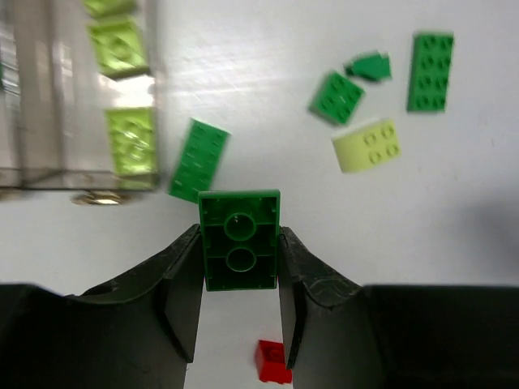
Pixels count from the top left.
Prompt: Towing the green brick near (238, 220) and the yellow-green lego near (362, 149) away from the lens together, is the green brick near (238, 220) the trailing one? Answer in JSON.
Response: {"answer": "yes"}

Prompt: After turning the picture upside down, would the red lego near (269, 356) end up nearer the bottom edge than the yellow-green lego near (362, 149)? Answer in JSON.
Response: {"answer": "no"}

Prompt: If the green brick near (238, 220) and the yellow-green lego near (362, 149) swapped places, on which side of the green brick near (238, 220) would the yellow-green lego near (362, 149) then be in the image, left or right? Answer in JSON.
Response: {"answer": "left"}

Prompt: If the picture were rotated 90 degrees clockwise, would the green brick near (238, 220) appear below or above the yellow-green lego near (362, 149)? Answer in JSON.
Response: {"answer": "above"}

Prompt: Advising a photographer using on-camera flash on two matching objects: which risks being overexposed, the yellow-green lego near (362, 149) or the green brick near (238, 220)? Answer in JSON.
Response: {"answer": "the green brick"}

